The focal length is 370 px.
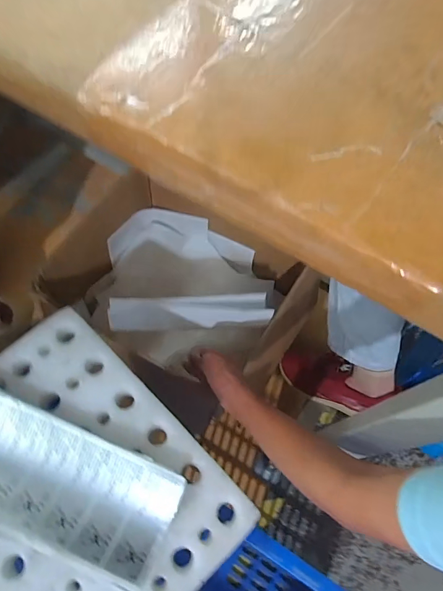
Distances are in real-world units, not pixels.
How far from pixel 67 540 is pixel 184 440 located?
0.166 metres

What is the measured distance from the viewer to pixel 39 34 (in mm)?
207

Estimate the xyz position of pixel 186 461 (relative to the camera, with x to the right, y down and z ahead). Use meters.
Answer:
(-0.044, 0.205, 0.414)

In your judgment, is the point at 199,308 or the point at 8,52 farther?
the point at 199,308

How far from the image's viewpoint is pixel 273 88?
20.0cm

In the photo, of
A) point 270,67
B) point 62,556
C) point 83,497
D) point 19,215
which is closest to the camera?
point 270,67

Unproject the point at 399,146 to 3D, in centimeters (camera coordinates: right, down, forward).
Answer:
(7.6, -6.0, 18.5)

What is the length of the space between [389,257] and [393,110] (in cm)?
8.0

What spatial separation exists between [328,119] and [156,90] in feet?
0.262

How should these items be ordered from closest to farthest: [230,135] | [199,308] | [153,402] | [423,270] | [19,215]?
[423,270], [230,135], [153,402], [199,308], [19,215]

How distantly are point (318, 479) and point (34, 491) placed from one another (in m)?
0.307

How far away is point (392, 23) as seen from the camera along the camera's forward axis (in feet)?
0.771

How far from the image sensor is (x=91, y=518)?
0.359 meters

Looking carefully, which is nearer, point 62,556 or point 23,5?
point 23,5

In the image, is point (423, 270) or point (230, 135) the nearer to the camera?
point (423, 270)

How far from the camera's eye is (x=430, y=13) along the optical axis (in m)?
0.241

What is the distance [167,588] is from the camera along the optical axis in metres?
0.337

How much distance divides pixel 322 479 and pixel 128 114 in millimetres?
302

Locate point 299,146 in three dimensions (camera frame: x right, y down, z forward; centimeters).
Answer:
(3.2, -6.1, 18.0)

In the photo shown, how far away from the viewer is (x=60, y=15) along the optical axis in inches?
8.54

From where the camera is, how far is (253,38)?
215 millimetres

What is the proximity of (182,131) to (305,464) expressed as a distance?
0.935ft

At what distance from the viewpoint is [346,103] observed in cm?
19.8
